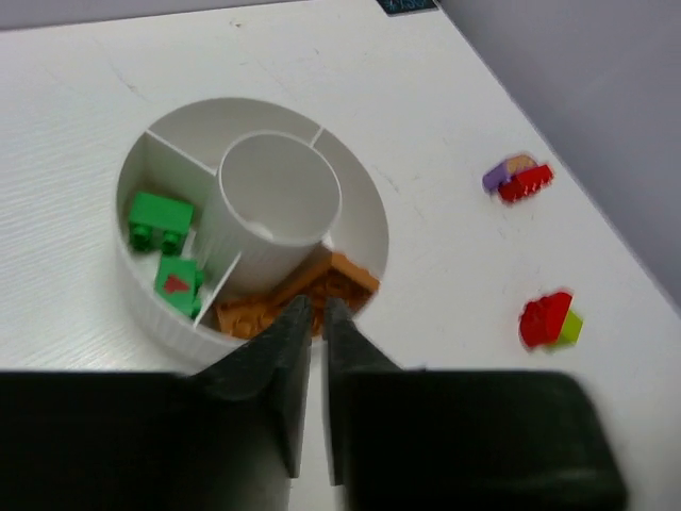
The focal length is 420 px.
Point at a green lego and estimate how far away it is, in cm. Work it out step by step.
Position in the image: (160, 220)
Endpoints: (152, 248), (165, 198)
Size in the image = √((165 − 152)² + (248 − 198)²) = 52 px
Actual size ≈ 3.1 cm
Distance = focal length × actual size ÷ size in the image = 420 × 3.1 ÷ 52 = 25.0 cm
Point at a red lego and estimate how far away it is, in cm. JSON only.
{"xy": [528, 181], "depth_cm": 44.0}
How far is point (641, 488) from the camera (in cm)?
2.8
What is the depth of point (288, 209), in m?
0.239
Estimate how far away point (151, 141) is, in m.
0.210
